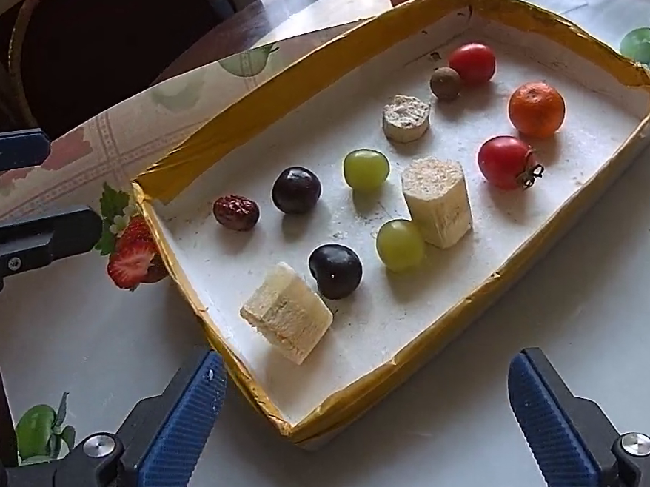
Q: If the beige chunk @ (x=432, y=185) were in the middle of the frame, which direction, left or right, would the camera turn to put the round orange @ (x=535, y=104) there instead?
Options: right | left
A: right
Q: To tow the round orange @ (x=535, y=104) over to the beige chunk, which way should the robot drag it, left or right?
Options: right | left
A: left
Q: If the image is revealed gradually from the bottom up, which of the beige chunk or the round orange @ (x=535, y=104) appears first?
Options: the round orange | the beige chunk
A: the beige chunk
